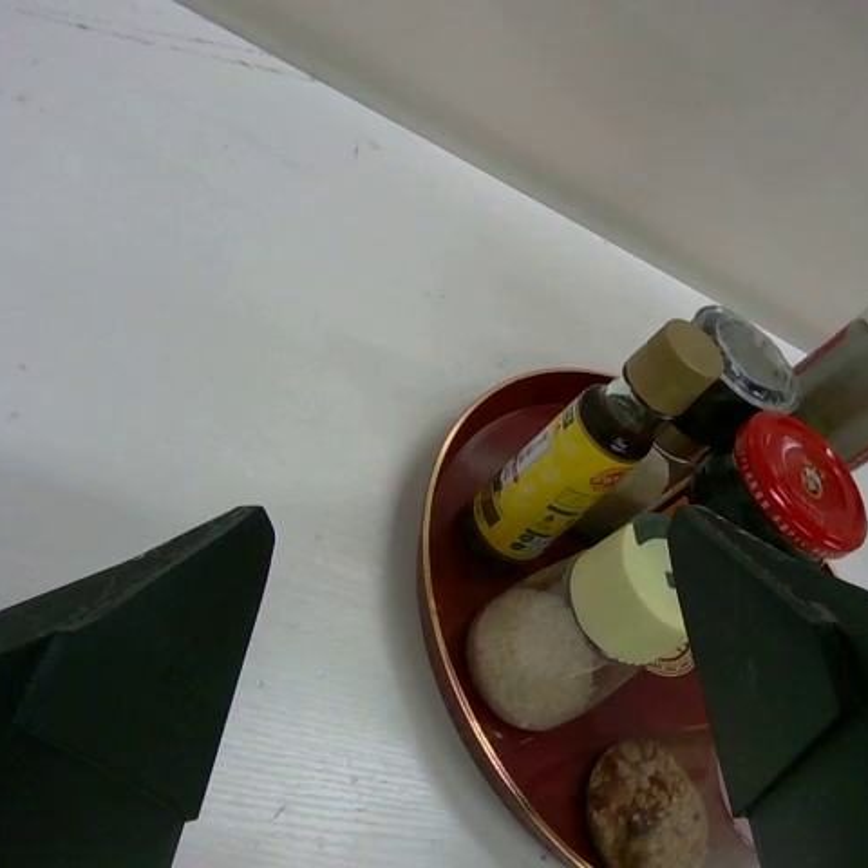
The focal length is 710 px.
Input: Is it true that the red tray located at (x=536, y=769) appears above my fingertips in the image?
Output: No
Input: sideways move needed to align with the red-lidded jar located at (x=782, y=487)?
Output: Right: 11.5 centimeters
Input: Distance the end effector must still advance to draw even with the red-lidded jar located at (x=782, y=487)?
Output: 7.4 centimeters
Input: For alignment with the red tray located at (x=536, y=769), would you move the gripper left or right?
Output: Right
